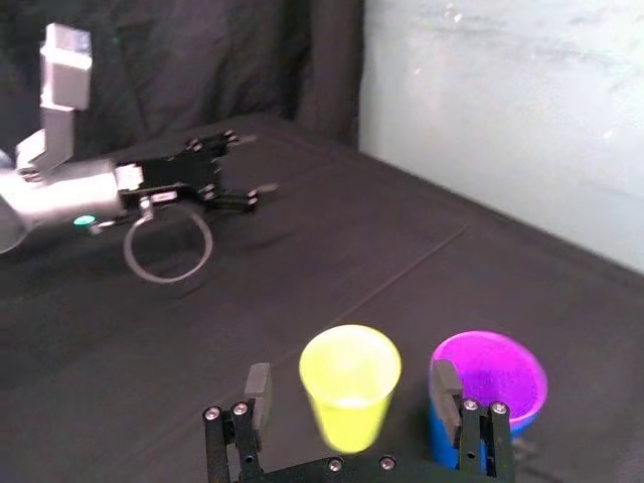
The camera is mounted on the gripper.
[request] Camera-to-spot at 511,65 range? A rough figure will do. Use a full sentence.
[reply] From the viewpoint of this photo, the spot at 511,65 is 71 centimeters away.
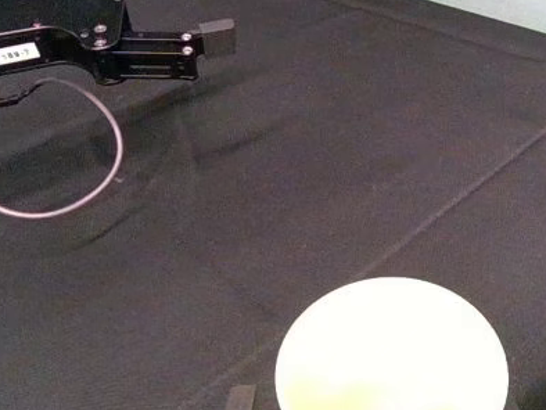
[request] Camera-to-spot at 6,215 range? A rough figure will do. Use a full sentence.
[reply] From the viewpoint of this photo, the spot at 6,215 is 38 centimeters away.
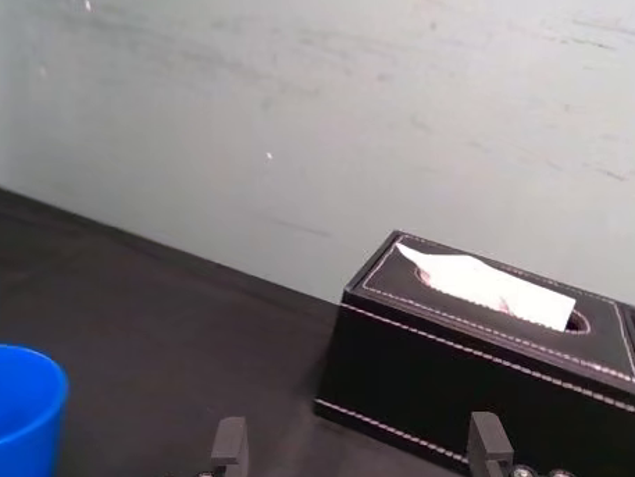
[request] Camera-to-spot at 152,0 range? A rough figure will do. Use a full sentence.
[reply] From the viewpoint of this photo, the spot at 152,0 is 76 centimeters away.
